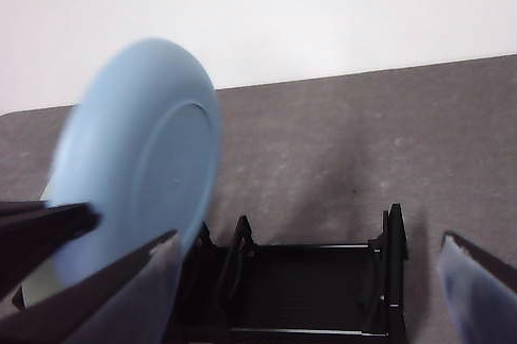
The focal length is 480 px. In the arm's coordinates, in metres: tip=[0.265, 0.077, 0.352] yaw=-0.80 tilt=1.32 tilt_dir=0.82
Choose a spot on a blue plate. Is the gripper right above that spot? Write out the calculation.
Blue plate: pixel (144, 162)
Going straight down, the gripper lands: below the picture
Error right in the picture ≈ -0.122 m
Error up in the picture ≈ 0.153 m
Picture right, in the arm's axes = (cos(yaw), sin(yaw)) = (cos(-0.80), sin(-0.80)) = (0.697, -0.717)
Picture up, in the arm's axes = (-sin(yaw), cos(yaw)) = (0.717, 0.697)
Move = error right × picture right + error up × picture up = -0.122 × (0.697, -0.717) + 0.153 × (0.717, 0.697) = (0.025, 0.194) m
Target = tip + move = (0.265, 0.077) + (0.025, 0.194) = (0.290, 0.271) m
Length of the move = √(0.025² + 0.194²) = 0.196 m
Lined up (within 0.02 m)? 0.196 ≥ 0.02, so no
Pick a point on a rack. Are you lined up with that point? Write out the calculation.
Rack: pixel (303, 293)
Going straight down, the gripper lands: below the picture
Error right in the picture ≈ -0.065 m
Error up in the picture ≈ 0.235 m
Picture right, in the arm's axes = (cos(yaw), sin(yaw)) = (cos(-0.80), sin(-0.80)) = (0.697, -0.717)
Picture up, in the arm's axes = (-sin(yaw), cos(yaw)) = (0.717, 0.697)
Move = error right × picture right + error up × picture up = -0.065 × (0.697, -0.717) + 0.235 × (0.717, 0.697) = (0.123, 0.210) m
Target = tip + move = (0.265, 0.077) + (0.123, 0.210) = (0.388, 0.287) m
Length of the move = √(0.123² + 0.210²) = 0.243 m
Lined up (within 0.02 m)? 0.243 ≥ 0.02, so no
